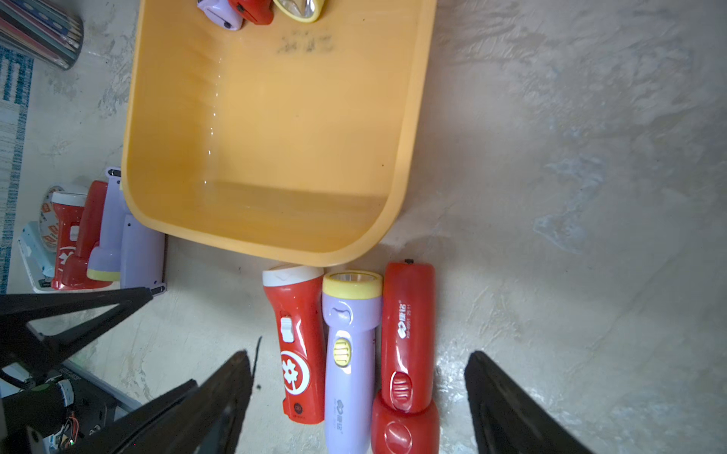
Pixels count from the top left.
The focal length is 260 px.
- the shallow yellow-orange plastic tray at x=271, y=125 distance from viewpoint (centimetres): 25.5
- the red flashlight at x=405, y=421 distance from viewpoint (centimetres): 16.6
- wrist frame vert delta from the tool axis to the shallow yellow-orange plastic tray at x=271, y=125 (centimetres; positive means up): 5.7
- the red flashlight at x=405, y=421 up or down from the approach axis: down
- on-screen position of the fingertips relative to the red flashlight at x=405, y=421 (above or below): above
